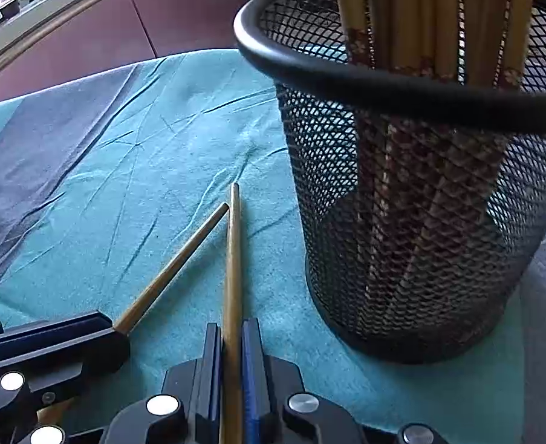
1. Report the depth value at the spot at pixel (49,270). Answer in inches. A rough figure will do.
6 inches.
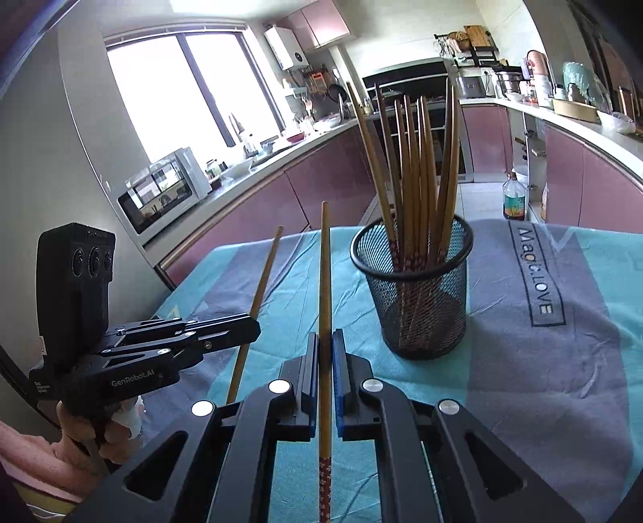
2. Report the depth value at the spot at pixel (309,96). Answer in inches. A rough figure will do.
77 inches.
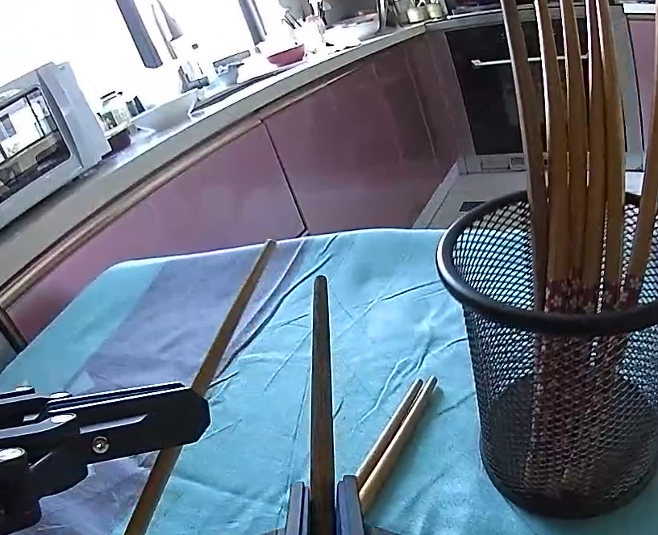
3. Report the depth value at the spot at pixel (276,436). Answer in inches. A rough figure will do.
9 inches.
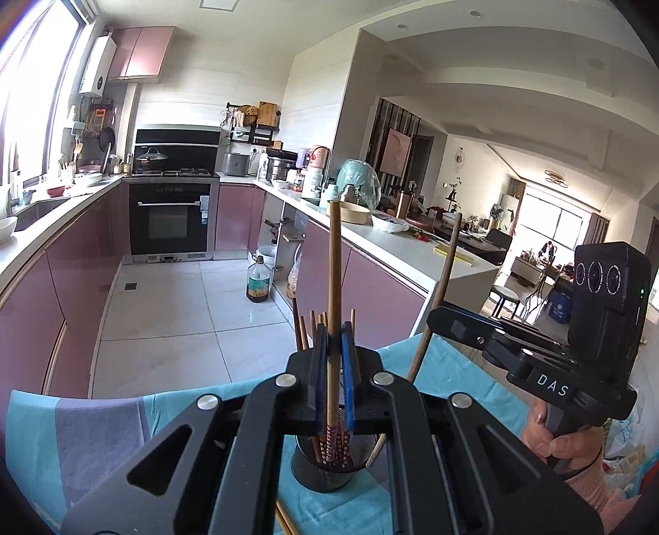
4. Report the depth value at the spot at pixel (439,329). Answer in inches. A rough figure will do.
6 inches.
